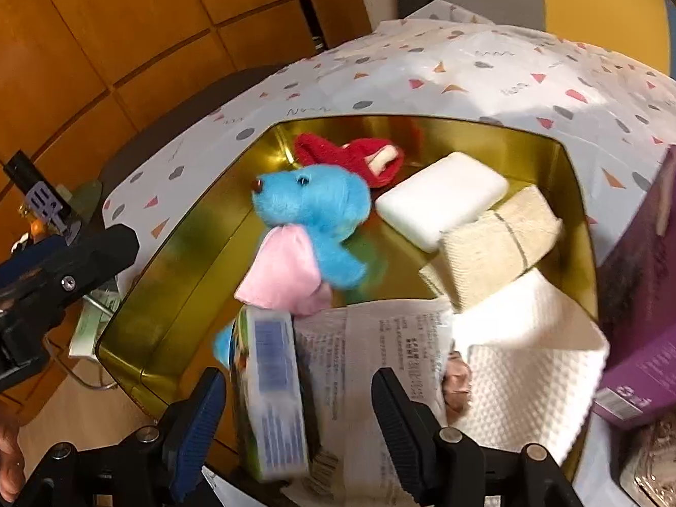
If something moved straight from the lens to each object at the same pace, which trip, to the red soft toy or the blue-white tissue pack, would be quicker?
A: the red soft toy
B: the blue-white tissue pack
B: the blue-white tissue pack
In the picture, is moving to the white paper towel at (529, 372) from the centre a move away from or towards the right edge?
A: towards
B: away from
A: towards
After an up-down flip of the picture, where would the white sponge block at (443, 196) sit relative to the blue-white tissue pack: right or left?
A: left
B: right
B: right
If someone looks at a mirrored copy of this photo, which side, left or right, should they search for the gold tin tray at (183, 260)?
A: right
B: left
A: right
